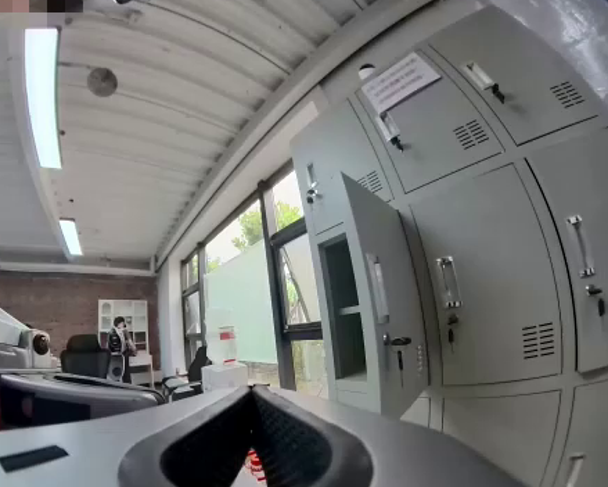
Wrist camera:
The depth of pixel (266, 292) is 194 cm.
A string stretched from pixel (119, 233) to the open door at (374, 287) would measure 391 cm.
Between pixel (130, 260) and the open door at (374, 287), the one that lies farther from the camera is pixel (130, 260).
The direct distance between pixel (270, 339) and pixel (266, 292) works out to 45 cm.
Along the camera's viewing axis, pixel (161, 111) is 140 cm out.
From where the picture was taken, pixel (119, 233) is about 266 cm away.
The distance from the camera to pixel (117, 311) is 291 cm.
